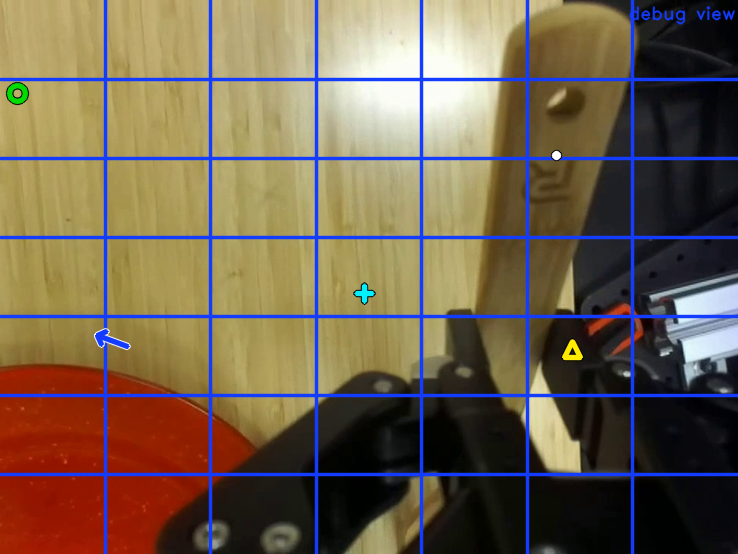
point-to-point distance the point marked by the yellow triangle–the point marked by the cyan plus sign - 17.7 centimeters
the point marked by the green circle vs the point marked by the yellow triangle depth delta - 14.7 centimeters
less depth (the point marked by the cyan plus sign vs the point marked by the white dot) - The point marked by the white dot
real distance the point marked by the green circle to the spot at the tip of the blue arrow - 12.3 centimeters
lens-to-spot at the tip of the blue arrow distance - 29.7 centimeters
